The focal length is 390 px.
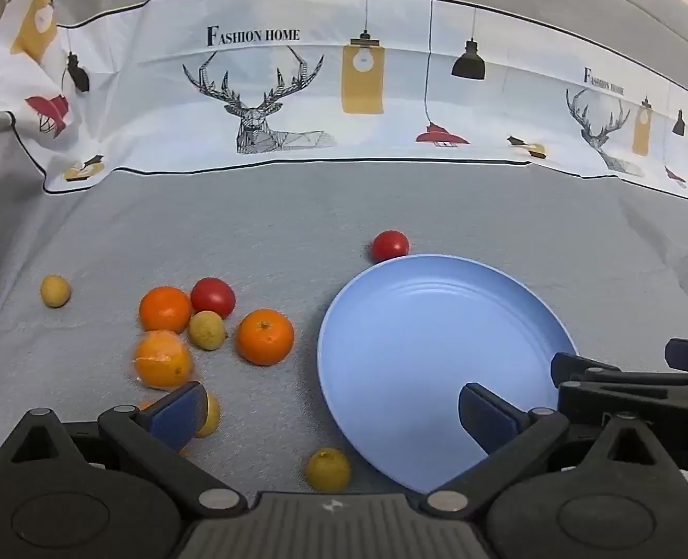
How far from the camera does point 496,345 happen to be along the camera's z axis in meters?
0.291

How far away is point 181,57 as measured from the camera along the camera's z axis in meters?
0.437

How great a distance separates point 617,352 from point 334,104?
48.2 centimetres

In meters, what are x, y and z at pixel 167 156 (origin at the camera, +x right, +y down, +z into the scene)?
(-0.214, -0.152, 0.425)

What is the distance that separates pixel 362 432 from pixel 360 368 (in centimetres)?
4.8

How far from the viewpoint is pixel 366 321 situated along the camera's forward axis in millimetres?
292

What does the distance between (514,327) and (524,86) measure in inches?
18.67

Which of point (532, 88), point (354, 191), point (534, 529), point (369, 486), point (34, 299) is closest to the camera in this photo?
point (534, 529)

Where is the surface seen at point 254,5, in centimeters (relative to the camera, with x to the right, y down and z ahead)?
(-11.8, -37.0, 42.1)

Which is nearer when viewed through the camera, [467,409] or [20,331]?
[467,409]

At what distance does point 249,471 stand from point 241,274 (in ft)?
0.541

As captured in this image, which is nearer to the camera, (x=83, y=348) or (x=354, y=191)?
(x=83, y=348)

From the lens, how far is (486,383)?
268mm

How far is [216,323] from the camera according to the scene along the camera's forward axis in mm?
260

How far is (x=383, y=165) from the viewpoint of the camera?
454 millimetres

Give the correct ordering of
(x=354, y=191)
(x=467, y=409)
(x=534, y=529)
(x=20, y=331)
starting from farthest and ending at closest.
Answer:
1. (x=354, y=191)
2. (x=20, y=331)
3. (x=467, y=409)
4. (x=534, y=529)

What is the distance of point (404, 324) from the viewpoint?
29.6 cm

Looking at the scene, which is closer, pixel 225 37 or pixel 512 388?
pixel 512 388

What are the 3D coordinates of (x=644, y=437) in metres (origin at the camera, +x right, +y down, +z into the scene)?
(0.072, 0.037, 0.066)

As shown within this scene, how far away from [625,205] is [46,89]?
80.3 cm

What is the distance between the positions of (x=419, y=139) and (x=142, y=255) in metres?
0.384

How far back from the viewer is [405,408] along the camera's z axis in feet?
0.818

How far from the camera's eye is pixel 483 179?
1.509 ft
